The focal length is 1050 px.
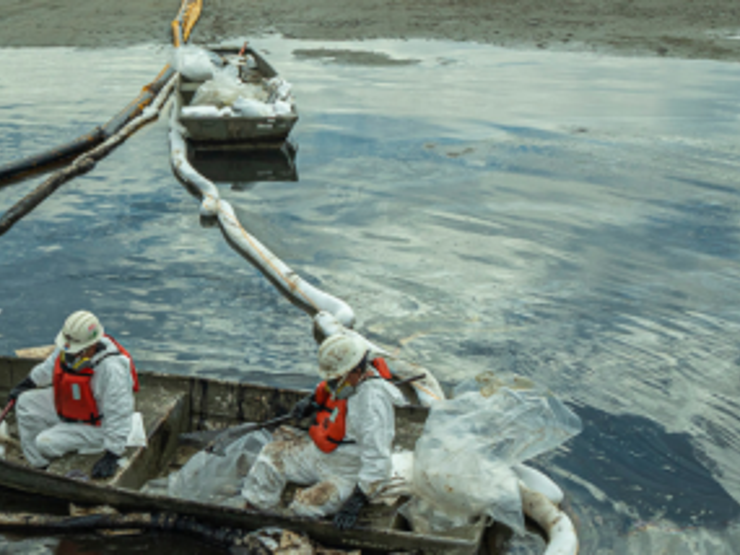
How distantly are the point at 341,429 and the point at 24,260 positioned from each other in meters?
8.30

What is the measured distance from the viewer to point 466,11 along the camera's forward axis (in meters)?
40.4

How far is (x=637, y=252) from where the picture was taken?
15360 millimetres

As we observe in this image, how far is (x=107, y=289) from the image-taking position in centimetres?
1342

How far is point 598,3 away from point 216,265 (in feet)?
102

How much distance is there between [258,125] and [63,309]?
813 cm

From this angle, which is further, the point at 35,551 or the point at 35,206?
the point at 35,206

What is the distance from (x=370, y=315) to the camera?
12772 millimetres

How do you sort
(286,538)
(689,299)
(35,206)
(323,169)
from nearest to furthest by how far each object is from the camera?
(286,538) → (689,299) → (35,206) → (323,169)

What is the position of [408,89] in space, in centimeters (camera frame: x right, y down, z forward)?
(90, -478, 2735)

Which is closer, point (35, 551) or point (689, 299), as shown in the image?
point (35, 551)

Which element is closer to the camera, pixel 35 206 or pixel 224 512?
pixel 224 512

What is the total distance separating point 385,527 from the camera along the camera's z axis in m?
7.86

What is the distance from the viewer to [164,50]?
34.5 metres

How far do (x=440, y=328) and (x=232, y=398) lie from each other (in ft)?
12.7

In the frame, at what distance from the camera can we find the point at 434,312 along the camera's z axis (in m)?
12.9

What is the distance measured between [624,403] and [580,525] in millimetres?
2400

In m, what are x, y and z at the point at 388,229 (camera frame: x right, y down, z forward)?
(0.23, -0.72, 16.15)

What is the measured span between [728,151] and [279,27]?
20803 mm

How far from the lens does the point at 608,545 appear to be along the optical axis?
853cm

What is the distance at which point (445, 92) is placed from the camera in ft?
88.9

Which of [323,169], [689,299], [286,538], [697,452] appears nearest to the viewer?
[286,538]

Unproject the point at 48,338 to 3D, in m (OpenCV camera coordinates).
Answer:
(-3.76, 0.72, 11.88)
